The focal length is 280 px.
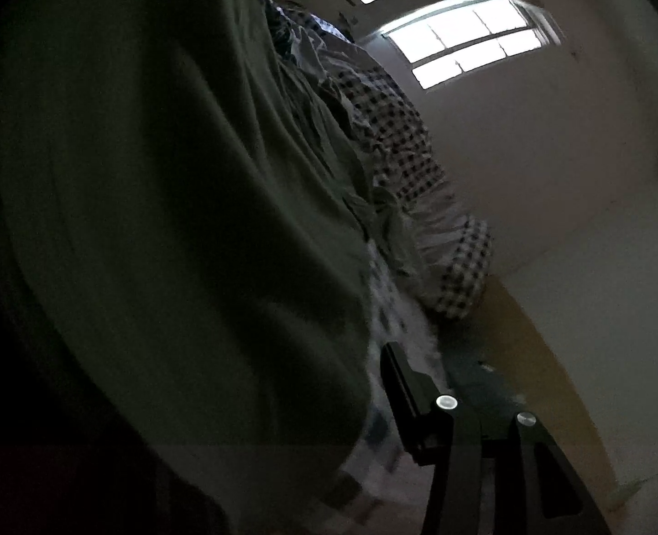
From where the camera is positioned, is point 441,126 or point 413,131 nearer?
point 413,131

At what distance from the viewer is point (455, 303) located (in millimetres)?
830

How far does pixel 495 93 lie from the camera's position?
45.17 inches

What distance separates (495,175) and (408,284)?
1.199m

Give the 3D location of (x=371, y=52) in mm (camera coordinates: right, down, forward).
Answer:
(233, -1166, 1183)

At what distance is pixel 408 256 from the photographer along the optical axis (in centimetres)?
64.1

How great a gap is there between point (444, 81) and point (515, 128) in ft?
1.598

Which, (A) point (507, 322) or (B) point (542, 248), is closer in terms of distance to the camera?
(A) point (507, 322)

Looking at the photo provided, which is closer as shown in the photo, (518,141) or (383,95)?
(383,95)

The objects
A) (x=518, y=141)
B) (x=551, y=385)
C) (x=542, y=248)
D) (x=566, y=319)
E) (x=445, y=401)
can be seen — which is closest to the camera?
(x=445, y=401)

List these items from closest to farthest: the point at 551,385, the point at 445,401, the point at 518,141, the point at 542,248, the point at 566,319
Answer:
the point at 445,401 < the point at 551,385 < the point at 566,319 < the point at 518,141 < the point at 542,248

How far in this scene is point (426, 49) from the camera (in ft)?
3.991

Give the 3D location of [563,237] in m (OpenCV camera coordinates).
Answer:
(1.525, -0.211, 1.349)

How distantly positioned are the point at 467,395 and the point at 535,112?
5.288 feet

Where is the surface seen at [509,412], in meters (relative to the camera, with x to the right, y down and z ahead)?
(0.414, 0.326, 0.482)

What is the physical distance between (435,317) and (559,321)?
67.5 centimetres

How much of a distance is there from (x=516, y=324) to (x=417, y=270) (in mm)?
777

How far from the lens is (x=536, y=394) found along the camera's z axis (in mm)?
688

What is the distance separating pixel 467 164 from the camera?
1316 millimetres

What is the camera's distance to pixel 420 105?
124.9 cm

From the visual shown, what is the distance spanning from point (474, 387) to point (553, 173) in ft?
4.820

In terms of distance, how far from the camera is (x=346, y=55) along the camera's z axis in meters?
0.830

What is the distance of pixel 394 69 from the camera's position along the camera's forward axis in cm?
120.5
